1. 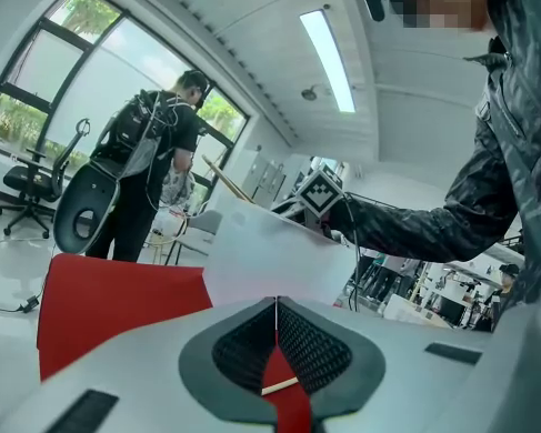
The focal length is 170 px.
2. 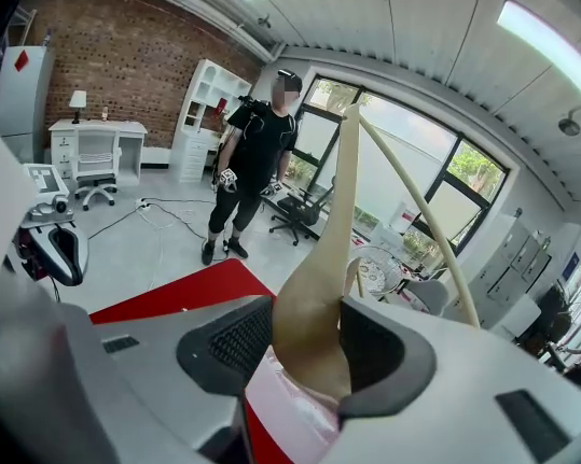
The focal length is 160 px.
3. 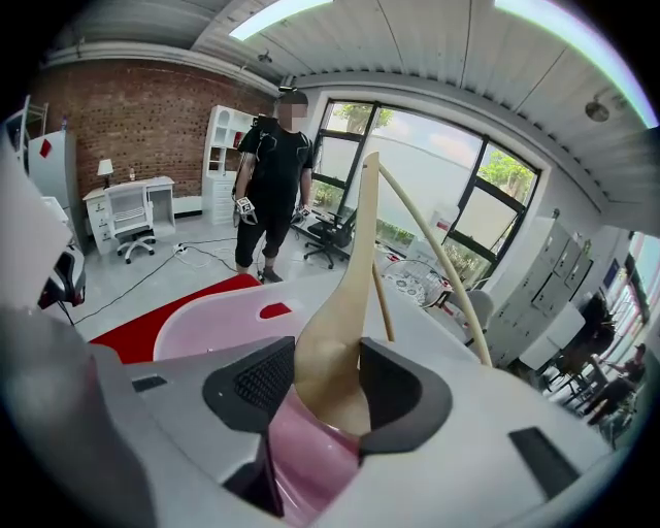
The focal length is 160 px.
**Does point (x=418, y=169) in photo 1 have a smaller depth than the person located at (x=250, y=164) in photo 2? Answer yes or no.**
No.

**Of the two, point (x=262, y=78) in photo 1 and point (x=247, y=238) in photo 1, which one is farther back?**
Point (x=262, y=78) in photo 1.

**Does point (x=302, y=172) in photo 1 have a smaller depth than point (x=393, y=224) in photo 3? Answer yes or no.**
No.

